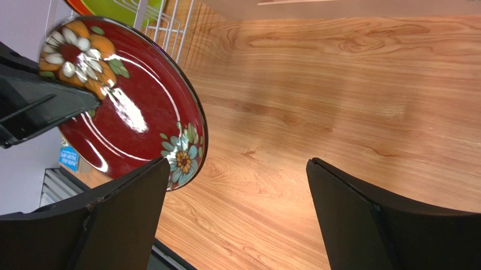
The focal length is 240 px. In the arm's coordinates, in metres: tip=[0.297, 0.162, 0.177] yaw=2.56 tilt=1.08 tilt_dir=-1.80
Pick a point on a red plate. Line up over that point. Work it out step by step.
Red plate: at (145, 125)
Going straight down, the gripper lands at: (314, 159)
Gap right in the picture ≈ -0.096 m
Gap up in the picture ≈ 0.031 m
Picture right, in the arm's axes = (cos(yaw), sin(yaw)) = (cos(2.56), sin(2.56)) = (-0.836, 0.549)
Picture up, in the arm's axes = (-sin(yaw), cos(yaw)) = (-0.549, -0.836)
Move = gap right × picture right + gap up × picture up = -0.096 × (-0.836, 0.549) + 0.031 × (-0.549, -0.836) = (0.063, -0.079) m
New position = tip + move = (0.297, 0.162) + (0.063, -0.079) = (0.360, 0.083) m
Length of the move = √(0.063² + (-0.079)²) = 0.101 m
Lined up before the move (within 0.02 m)? 0.101 ≥ 0.02, so no
